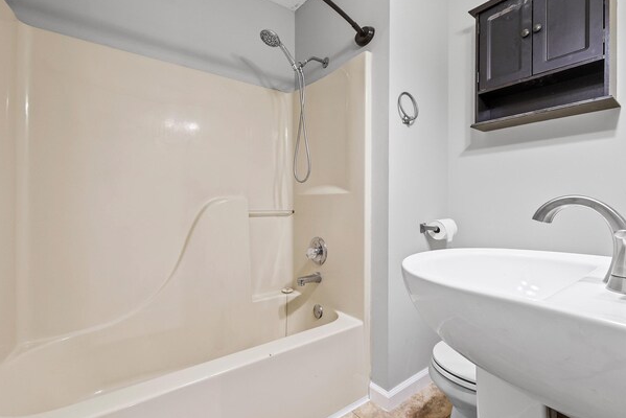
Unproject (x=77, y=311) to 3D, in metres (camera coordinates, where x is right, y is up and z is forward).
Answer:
(-0.97, -0.42, 1.10)

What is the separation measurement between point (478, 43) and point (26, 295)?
2.07m

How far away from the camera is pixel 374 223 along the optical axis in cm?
119

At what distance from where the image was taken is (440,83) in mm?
1321

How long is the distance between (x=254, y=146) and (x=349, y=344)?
1136 millimetres

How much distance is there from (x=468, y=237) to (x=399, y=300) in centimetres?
47

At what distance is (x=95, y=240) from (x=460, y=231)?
5.42 ft

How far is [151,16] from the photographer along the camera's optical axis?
4.25 ft

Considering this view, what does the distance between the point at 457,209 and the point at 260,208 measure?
1045mm

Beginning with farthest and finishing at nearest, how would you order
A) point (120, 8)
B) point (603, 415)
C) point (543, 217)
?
point (120, 8) > point (543, 217) > point (603, 415)

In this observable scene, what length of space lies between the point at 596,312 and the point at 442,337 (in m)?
0.23

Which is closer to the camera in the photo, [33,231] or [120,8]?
[33,231]

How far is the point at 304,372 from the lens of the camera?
99 cm

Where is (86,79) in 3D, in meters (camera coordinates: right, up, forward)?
(-0.96, 0.55, 1.13)

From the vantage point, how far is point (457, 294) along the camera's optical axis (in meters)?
0.45

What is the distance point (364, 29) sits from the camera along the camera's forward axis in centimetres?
118

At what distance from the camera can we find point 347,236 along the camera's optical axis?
1.27 meters

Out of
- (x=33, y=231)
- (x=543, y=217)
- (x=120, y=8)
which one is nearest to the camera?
(x=543, y=217)

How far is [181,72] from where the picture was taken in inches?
52.8

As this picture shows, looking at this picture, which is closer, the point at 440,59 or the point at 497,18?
the point at 497,18

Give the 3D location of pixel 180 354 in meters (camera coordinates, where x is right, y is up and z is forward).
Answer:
(-0.61, -0.67, 1.24)

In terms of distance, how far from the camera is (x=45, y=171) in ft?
3.48
